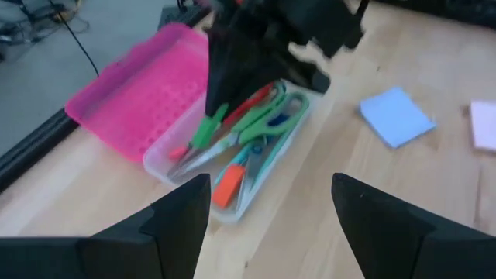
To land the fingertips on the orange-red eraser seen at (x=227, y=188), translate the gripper 3.6 centimetres to the left, 9.0 centimetres down and 14.9 centimetres forward.
